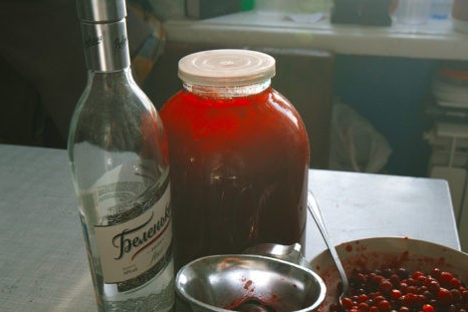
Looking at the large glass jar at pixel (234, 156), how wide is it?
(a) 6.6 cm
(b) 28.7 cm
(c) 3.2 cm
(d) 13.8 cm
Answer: d
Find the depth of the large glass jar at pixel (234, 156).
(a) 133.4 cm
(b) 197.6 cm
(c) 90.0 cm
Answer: c
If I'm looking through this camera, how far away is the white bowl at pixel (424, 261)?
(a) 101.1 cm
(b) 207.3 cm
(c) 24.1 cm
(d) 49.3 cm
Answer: a
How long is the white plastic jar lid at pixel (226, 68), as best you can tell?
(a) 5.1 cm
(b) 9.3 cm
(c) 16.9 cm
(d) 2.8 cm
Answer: b
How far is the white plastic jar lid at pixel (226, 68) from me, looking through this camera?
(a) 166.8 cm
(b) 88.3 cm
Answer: b
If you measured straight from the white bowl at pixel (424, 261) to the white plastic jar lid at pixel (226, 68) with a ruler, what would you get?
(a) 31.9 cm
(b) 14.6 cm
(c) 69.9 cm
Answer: a
